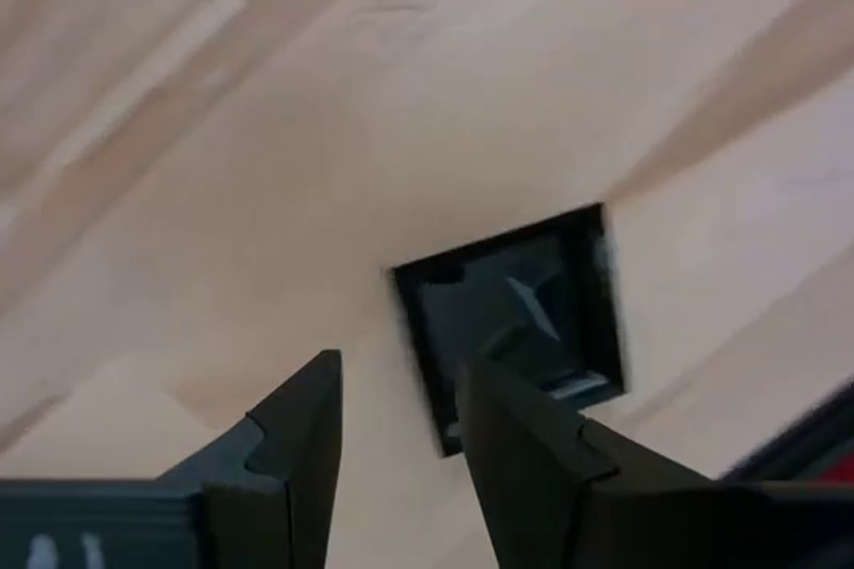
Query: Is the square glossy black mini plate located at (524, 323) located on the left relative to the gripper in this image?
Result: no
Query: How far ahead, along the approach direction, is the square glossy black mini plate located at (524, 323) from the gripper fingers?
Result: about 0.058 meters
